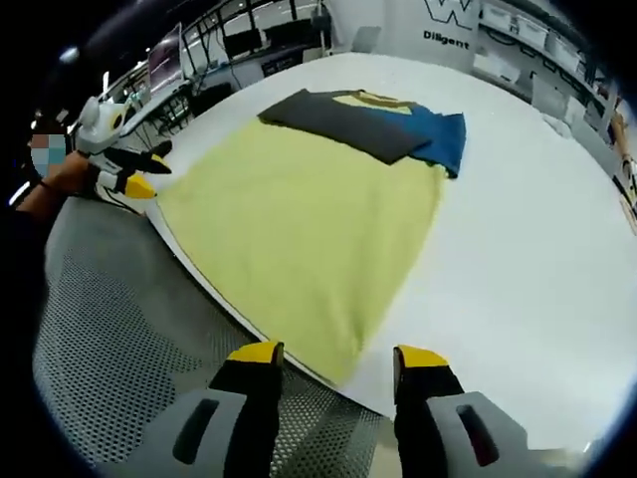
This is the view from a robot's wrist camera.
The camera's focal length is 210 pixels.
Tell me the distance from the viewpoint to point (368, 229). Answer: Around 18.4 cm
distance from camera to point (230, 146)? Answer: Around 29.4 cm
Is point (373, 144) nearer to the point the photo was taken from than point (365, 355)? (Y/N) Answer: N
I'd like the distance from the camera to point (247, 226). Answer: Around 20.3 cm
